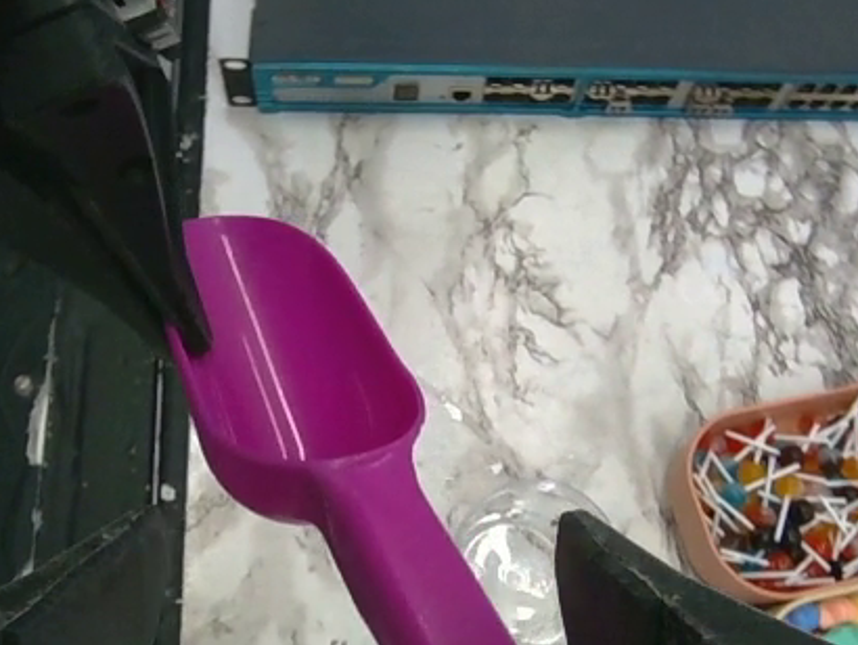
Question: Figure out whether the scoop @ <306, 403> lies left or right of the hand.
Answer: left

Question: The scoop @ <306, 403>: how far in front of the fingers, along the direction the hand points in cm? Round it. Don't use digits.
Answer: eight centimetres

